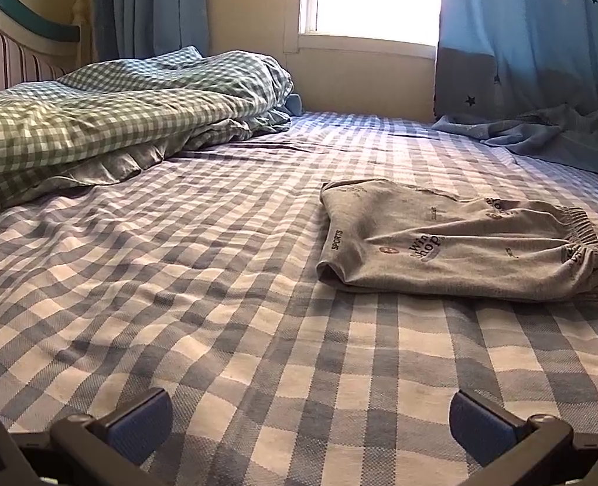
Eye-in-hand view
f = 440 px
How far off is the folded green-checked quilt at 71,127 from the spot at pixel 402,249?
About 49.3 cm apart.

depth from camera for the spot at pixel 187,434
Maybe 16.6 cm.

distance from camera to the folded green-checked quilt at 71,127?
Depth: 55.6 cm.

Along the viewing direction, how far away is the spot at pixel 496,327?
The depth is 27.0 cm.

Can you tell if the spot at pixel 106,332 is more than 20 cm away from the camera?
Yes.

